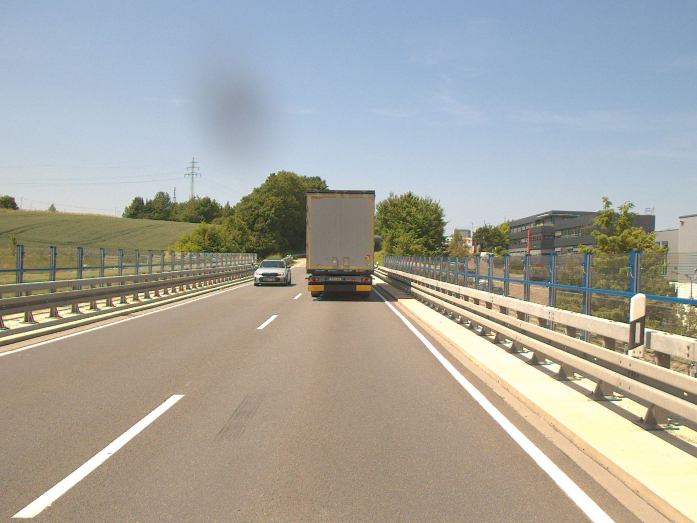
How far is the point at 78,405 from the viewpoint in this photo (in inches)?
309

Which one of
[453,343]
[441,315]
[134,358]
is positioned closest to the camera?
[134,358]

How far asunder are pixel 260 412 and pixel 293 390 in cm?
126

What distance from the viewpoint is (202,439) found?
646 cm

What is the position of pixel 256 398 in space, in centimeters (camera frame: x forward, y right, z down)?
(822, -105, 149)

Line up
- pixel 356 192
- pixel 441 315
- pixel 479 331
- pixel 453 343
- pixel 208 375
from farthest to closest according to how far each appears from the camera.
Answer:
1. pixel 356 192
2. pixel 441 315
3. pixel 479 331
4. pixel 453 343
5. pixel 208 375

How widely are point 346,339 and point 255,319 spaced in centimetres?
491

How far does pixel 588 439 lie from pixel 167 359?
7.13 meters

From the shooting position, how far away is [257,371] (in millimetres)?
10187

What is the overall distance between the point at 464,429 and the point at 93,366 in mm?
6199

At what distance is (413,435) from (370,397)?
5.96 feet

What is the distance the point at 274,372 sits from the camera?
10.1 metres

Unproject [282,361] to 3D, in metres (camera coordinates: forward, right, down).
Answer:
(11.28, -1.04, 1.49)

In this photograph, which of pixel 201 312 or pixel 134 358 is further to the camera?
pixel 201 312

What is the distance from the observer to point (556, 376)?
361 inches

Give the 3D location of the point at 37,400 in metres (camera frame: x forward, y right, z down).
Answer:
(8.12, -3.48, 1.48)

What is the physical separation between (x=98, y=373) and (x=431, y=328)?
830cm

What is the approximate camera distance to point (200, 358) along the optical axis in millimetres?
11476

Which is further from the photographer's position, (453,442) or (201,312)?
(201,312)

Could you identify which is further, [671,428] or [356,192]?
[356,192]

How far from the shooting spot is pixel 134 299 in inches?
929

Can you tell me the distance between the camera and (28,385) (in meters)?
9.08

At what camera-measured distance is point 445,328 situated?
51.1 feet
